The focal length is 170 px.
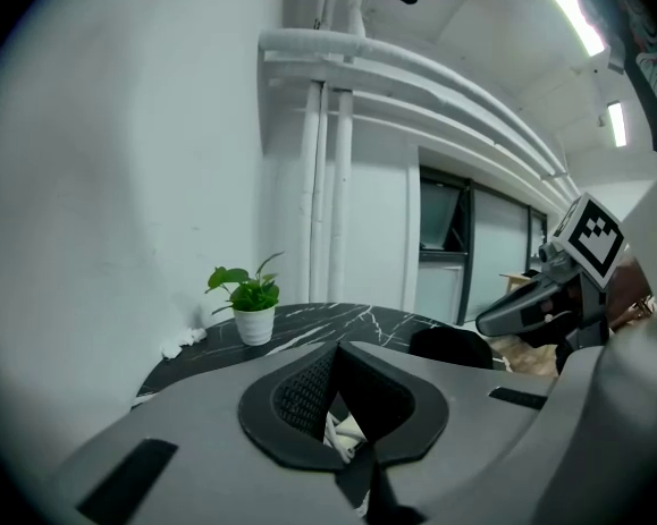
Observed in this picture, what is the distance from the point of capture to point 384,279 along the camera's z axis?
1152mm

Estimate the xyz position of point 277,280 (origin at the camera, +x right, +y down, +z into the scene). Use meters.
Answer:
(-0.316, 0.113, 1.039)

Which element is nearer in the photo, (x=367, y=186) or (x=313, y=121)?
(x=313, y=121)

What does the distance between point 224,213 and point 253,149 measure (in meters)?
0.49

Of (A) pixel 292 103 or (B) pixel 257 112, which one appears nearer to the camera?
(B) pixel 257 112

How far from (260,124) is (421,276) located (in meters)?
1.78

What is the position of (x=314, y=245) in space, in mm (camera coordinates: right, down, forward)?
(-71, -88, 880)

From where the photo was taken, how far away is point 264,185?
99.4cm

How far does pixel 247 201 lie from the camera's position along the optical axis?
81.1 cm

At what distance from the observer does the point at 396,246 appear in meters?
1.15

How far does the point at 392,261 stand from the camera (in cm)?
115.0

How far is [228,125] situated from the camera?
485mm

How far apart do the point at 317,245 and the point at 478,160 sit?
178.0cm

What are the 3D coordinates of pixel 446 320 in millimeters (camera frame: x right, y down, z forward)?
(1335, 666, 1668)

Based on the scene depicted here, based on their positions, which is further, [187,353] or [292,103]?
[292,103]

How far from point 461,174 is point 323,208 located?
1620mm

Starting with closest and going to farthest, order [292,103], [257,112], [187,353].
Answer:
1. [187,353]
2. [257,112]
3. [292,103]

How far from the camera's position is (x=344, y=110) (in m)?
0.82

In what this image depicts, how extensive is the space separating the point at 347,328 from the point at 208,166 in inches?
26.11

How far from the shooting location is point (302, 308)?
64.6 cm

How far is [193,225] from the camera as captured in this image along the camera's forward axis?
400mm

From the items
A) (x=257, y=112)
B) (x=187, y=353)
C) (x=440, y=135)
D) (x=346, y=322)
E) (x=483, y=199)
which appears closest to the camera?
(x=187, y=353)

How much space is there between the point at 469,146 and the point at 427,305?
5.407 feet
